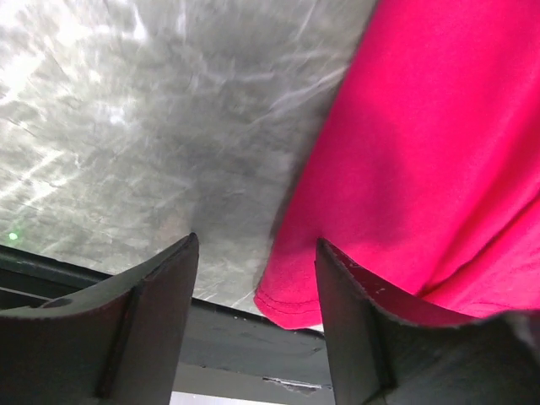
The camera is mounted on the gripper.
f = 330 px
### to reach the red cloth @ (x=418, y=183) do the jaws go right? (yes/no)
yes

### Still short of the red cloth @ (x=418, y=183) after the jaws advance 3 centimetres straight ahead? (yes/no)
no

